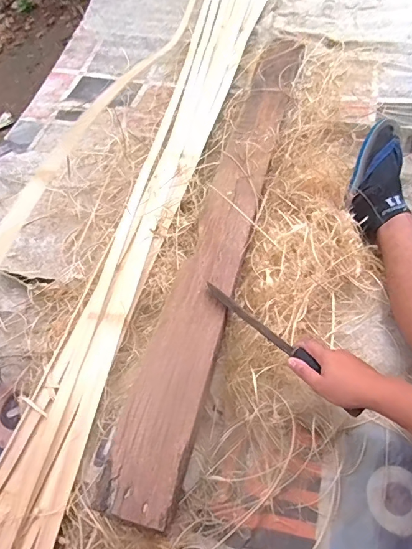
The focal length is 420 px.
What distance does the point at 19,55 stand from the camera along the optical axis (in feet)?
4.516

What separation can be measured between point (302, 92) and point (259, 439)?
2.815 ft

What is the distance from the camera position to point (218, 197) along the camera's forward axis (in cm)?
83.2

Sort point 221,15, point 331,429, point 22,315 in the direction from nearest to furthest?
point 331,429, point 22,315, point 221,15

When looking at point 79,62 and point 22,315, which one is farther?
point 79,62

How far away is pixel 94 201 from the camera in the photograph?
1015 millimetres

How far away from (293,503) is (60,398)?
1.343 feet

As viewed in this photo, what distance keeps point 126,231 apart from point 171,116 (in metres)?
0.416

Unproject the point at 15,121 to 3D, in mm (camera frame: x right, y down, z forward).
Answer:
(-551, -445, 1220)

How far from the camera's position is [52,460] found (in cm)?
66.6

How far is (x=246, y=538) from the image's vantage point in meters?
0.584

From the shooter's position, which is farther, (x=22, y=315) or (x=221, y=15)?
(x=221, y=15)

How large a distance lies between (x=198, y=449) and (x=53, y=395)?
0.266m

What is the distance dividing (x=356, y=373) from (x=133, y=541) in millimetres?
394

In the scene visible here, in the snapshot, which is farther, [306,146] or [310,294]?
[306,146]

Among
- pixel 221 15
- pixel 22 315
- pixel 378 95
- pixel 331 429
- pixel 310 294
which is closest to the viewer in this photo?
pixel 331 429

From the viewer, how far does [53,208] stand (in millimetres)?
1018

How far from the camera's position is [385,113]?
1102mm

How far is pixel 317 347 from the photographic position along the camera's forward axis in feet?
2.120

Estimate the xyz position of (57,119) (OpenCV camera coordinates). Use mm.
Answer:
(-420, -438, 1192)

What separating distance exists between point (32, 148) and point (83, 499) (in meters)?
0.901

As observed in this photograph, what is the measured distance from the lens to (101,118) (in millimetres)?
1161

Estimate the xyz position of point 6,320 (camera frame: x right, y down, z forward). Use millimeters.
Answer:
(-408, 94, 862)
